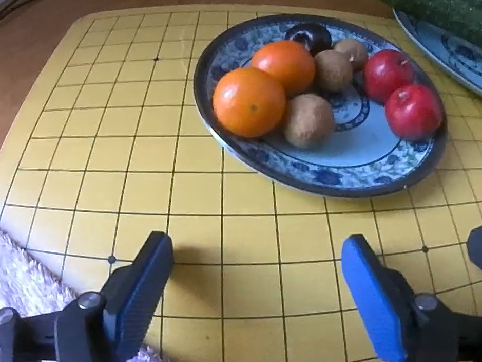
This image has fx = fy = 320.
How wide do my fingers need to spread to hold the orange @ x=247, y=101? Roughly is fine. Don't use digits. three centimetres
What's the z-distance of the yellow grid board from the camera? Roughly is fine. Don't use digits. fifteen centimetres
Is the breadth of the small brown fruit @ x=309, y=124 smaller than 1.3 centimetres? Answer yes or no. no
